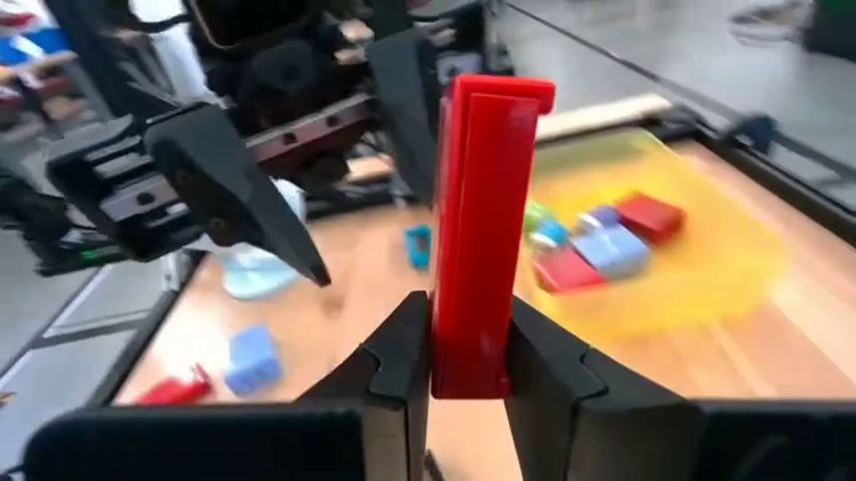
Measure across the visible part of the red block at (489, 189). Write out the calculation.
True size ≈ 6.1 cm
Opposite edges: (468, 399), (501, 77)
Size in the image = √((501 - 468)² + (399 - 77)²) = 324 px
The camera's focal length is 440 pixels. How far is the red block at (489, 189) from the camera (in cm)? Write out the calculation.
Distance from the camera = focal length × true size / size in the image = 440 × 6.1 / 324 = 8.3 cm
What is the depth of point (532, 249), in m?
0.440
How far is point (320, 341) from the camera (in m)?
0.435
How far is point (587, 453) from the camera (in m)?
0.057
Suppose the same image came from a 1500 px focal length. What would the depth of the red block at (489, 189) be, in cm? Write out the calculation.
Distance from the camera = focal length × true size / size in the image = 1500 × 6.1 / 324 = 28.2 cm
